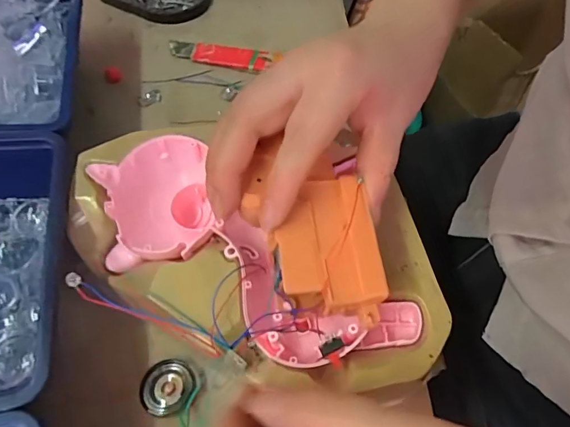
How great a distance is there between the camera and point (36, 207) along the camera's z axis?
10.55 inches

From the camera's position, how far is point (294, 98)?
0.187 m

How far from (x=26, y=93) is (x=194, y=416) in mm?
217

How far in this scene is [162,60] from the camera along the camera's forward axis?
0.359 meters

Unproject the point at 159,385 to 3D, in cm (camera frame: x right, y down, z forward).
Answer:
(-6.5, 9.0, 22.8)

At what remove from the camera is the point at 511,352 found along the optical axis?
0.870 feet

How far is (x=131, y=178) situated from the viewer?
0.816 ft

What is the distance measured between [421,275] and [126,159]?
0.575 ft

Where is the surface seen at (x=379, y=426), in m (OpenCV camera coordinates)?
(0.032, 0.072, 0.142)

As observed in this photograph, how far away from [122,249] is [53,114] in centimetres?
11.1

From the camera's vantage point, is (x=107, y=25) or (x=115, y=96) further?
(x=107, y=25)

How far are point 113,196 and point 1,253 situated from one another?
0.082 m

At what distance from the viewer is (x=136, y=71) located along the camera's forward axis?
0.350m

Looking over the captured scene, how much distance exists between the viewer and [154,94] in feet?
1.111

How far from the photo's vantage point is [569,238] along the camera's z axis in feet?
0.706

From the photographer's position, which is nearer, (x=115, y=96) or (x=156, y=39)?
(x=115, y=96)

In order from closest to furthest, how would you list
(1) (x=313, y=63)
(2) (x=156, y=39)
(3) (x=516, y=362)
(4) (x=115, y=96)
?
(1) (x=313, y=63) → (3) (x=516, y=362) → (4) (x=115, y=96) → (2) (x=156, y=39)

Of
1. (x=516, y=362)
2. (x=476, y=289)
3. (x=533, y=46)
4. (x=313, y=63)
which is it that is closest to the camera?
(x=313, y=63)

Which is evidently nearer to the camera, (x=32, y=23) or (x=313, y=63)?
(x=313, y=63)

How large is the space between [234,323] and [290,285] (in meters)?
0.045

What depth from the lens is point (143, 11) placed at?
0.383 metres

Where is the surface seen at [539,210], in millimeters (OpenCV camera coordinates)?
(143, -2, 227)
